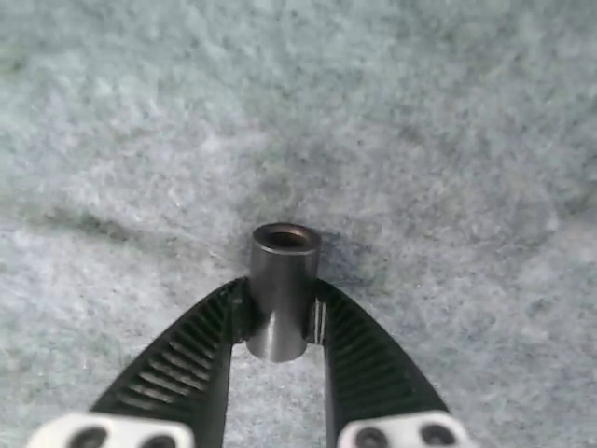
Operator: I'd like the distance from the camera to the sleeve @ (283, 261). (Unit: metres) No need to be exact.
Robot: Around 0.10 metres.
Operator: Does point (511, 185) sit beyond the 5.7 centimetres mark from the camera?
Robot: yes
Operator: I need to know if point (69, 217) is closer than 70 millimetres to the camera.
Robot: no
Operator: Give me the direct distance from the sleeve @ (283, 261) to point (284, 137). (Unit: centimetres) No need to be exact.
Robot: It's about 3 centimetres.
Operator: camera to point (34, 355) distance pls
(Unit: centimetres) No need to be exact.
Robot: Approximately 14 centimetres.
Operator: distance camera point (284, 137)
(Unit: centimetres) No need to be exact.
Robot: Roughly 10 centimetres.
